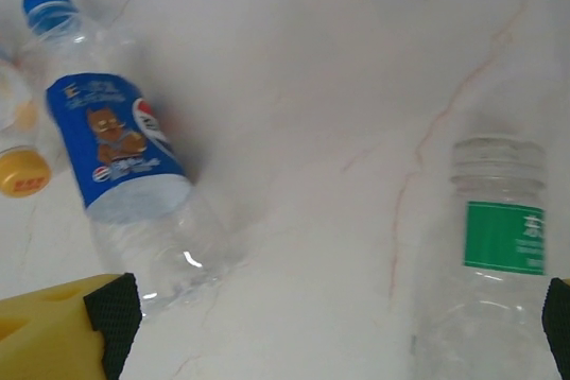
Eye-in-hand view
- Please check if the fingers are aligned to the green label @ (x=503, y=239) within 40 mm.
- No.
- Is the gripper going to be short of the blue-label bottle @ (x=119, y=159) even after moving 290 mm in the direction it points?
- No.
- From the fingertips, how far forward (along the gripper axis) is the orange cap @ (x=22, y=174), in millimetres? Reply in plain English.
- To be level with the orange cap @ (x=22, y=174), the gripper must still advance 153 mm.
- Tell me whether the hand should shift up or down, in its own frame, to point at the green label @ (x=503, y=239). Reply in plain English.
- In the gripper's own frame, pointing straight at the green label @ (x=503, y=239) requires the gripper to move down.
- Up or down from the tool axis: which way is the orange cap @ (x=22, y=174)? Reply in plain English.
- In the end effector's frame, the vertical direction toward the orange cap @ (x=22, y=174) is down.
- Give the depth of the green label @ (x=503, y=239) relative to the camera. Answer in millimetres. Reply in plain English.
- The green label @ (x=503, y=239) sits 166 mm from the camera.
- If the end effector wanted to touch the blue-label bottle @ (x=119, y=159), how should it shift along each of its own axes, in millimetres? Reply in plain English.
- The hand-frame displacement from the fingertips to the blue-label bottle @ (x=119, y=159) is 115 mm left, 30 mm down and 119 mm forward.
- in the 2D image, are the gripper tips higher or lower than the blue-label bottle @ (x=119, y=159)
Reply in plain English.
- The gripper tips are lower in the 2D image.
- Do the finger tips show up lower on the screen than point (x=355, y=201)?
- Yes.
